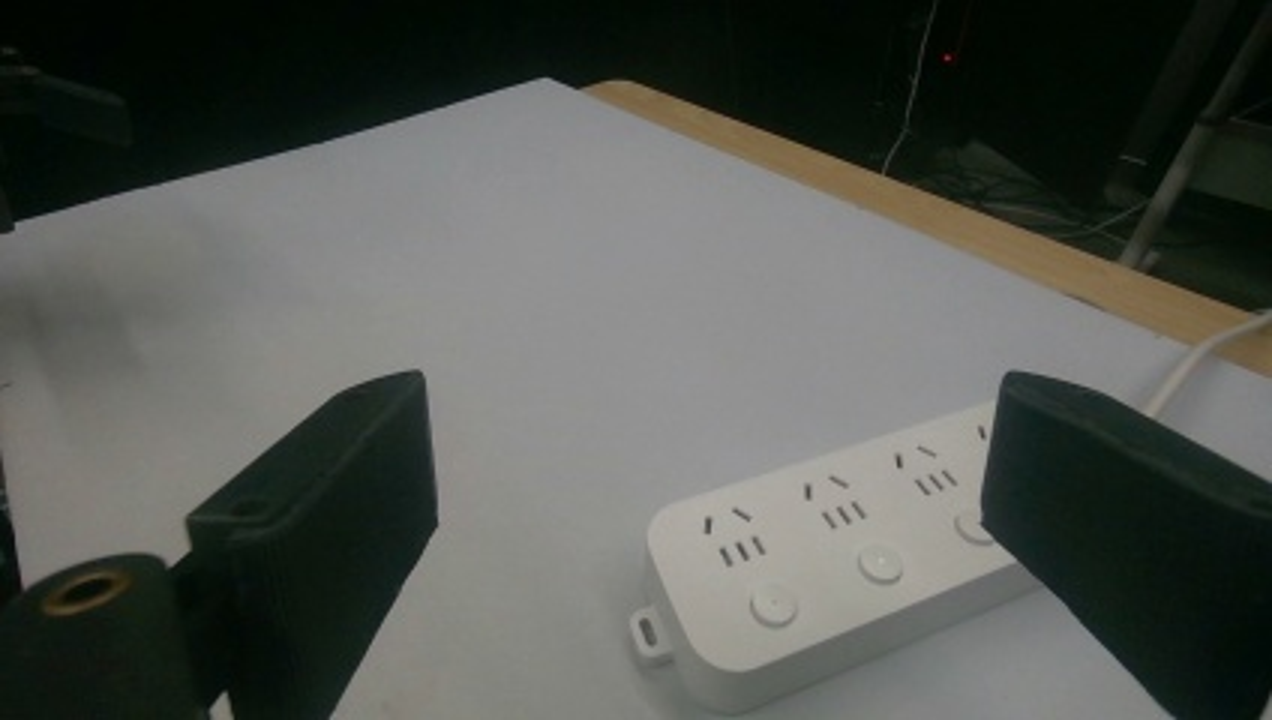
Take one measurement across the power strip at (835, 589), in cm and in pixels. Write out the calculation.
True size ≈ 7.1 cm
Edge pixels: (794, 467), (859, 660)
Size in the image = sqrt((859 - 794)^2 + (660 - 467)^2) = 204 px
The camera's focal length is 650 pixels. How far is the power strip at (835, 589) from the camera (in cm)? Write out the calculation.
Depth = focal length * true size / size in the image = 650 * 7.1 / 204 = 22.6 cm
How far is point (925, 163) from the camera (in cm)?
241.5
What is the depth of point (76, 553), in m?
0.264
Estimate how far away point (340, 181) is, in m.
0.524
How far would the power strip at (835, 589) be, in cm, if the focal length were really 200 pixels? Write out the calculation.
Depth = focal length * true size / size in the image = 200 * 7.1 / 204 = 7.0 cm
